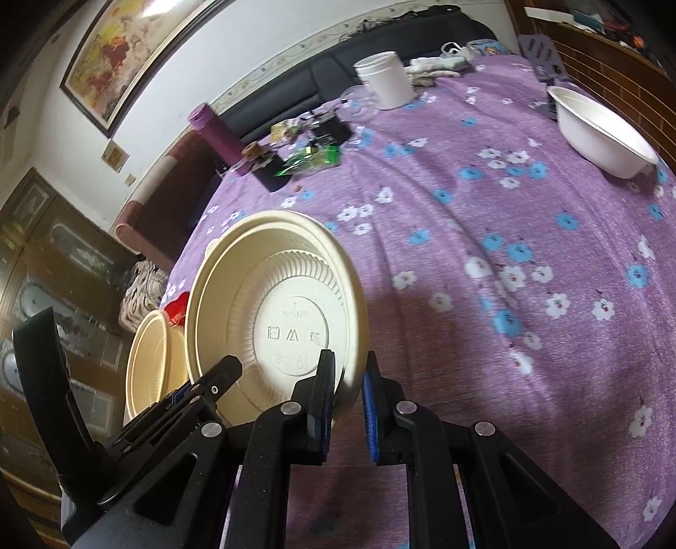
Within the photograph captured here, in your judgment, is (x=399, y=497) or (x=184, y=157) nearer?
(x=399, y=497)

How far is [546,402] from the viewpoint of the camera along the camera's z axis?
11.9cm

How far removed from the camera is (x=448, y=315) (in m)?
0.19

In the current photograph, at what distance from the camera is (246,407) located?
0.512 feet

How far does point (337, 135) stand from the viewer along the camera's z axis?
38.8 centimetres

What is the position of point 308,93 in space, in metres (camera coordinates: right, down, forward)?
(-0.203, -1.090, 1.122)

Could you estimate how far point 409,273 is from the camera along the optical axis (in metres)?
0.22

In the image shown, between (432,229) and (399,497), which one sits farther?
(432,229)

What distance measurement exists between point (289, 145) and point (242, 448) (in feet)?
1.96

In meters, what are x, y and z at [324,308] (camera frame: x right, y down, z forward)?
(-0.013, 0.012, 0.166)

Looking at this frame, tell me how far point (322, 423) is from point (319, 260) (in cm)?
10.7

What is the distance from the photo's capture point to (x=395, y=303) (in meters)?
0.21

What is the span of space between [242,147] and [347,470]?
65.1 cm

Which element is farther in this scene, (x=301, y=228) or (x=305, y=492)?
(x=305, y=492)

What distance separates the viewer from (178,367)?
20.3 centimetres

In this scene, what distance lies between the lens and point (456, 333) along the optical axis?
17.7 cm

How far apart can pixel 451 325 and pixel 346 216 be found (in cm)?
17.8
